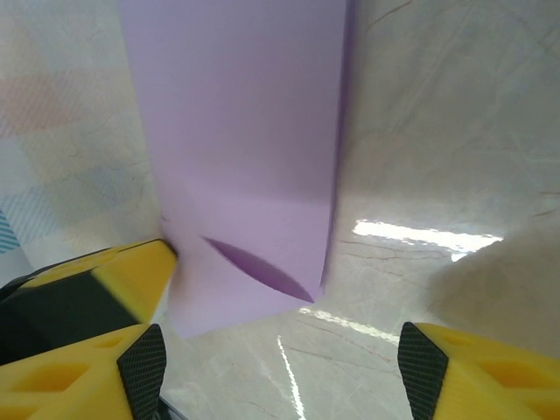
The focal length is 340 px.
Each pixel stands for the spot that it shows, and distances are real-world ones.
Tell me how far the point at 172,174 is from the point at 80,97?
3.19 inches

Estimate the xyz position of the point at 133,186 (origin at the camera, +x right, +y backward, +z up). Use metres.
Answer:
(-0.078, -0.189, 0.013)

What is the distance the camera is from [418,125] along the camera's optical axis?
0.079 metres

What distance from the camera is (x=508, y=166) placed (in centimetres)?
7.1

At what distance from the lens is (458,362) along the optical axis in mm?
66

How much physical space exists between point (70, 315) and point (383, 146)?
5.48 inches

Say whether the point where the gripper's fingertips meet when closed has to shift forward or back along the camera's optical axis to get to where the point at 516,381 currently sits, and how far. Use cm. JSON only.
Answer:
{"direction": "back", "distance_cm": 2.4}

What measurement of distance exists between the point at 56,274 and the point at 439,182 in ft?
0.527

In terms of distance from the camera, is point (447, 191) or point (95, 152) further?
point (95, 152)

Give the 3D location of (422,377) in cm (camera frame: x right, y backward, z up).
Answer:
(3.4, -7.9, -3.9)

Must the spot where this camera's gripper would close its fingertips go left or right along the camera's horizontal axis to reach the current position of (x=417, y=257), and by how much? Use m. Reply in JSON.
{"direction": "right", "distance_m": 0.037}

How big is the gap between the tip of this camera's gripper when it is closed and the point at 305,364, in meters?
0.067

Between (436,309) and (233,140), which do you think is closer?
(436,309)

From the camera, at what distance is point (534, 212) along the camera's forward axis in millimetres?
71

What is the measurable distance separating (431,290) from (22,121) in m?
0.314

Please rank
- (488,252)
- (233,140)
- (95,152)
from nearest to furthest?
(488,252), (233,140), (95,152)

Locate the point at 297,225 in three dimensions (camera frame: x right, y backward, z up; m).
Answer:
(0.008, -0.118, -0.005)

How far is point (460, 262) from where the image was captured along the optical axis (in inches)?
3.39

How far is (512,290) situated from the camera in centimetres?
8.1

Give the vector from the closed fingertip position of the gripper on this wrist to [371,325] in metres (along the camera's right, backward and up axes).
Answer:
(0.031, -0.022, -0.003)

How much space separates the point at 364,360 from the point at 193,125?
108 millimetres

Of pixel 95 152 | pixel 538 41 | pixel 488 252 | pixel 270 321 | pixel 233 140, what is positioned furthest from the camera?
pixel 95 152

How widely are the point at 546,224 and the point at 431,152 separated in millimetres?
27

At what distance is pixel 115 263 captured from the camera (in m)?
0.151

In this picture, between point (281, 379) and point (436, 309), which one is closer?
point (436, 309)

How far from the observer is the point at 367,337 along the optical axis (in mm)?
119

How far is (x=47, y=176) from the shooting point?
11.27 inches
